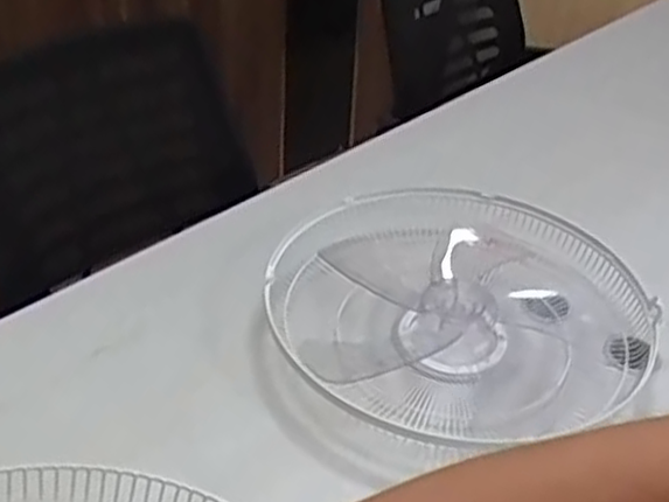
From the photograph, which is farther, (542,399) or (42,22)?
(42,22)

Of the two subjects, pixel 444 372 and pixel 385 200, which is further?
pixel 385 200

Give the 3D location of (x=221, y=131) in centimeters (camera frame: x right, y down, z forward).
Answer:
(-17.8, -18.9, 140.7)

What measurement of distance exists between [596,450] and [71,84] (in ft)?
3.972

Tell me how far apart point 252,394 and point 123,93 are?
639mm

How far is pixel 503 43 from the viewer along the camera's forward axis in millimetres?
1862

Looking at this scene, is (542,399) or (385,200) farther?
(385,200)

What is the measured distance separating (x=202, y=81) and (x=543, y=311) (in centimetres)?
61.3

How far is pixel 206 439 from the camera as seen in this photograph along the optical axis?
94.9 cm

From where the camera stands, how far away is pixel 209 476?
0.921 metres

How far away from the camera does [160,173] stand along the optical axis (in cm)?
148.7

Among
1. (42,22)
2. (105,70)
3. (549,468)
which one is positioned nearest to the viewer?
(549,468)

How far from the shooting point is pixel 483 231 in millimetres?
1204

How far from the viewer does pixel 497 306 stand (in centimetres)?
103.8

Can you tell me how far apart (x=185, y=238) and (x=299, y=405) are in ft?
1.120

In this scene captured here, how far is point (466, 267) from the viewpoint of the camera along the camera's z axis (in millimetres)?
1128

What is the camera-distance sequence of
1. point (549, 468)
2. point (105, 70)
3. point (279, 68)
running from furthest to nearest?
point (279, 68) > point (105, 70) > point (549, 468)

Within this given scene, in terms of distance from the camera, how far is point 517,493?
1.124ft

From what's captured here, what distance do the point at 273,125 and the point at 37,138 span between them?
113.9cm

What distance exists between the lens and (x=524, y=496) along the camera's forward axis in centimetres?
34.1

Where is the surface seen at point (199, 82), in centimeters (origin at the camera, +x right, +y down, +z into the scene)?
(-20.2, -25.2, 133.3)

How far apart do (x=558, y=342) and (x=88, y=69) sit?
2.715 feet

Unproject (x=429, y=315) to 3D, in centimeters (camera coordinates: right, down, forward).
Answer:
(10.9, 7.5, 101.6)
